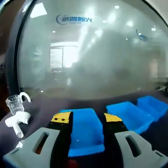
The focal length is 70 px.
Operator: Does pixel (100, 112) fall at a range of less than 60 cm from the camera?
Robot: yep
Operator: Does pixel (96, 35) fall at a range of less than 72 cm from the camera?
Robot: yep
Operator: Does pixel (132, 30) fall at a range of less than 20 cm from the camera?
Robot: nope
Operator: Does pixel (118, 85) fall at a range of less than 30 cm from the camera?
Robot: nope
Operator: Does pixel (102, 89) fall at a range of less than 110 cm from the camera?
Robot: yep
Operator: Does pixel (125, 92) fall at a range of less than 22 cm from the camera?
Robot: nope
